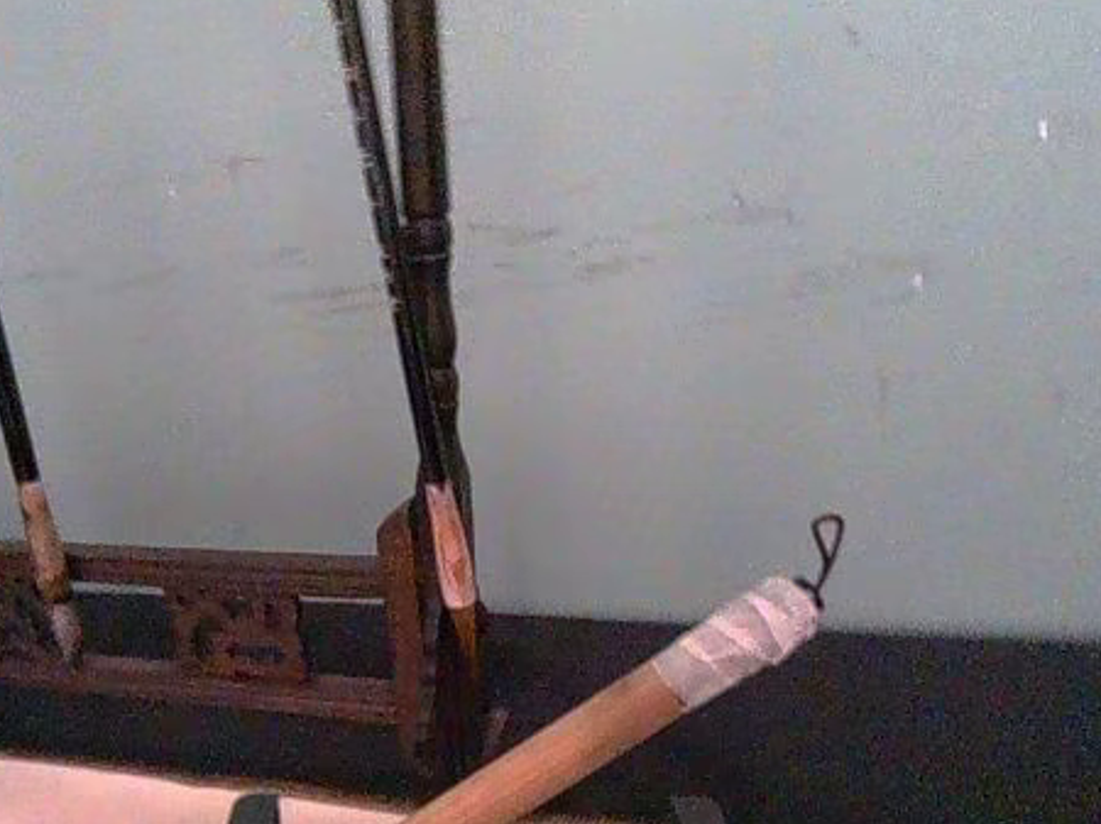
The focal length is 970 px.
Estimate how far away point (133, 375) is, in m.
0.485
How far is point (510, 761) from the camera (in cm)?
21.1
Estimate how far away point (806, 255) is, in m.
0.380
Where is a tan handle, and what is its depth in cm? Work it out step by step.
Pixel: (754, 632)
Opposite edges: (570, 712), (602, 764)
Size in the image = sqrt((602 - 570)^2 + (764 - 712)^2) = 61 px
Actual size: about 1.3 cm
Depth = focal length * actual size / size in the image = 970 * 1.3 / 61 = 20.7 cm
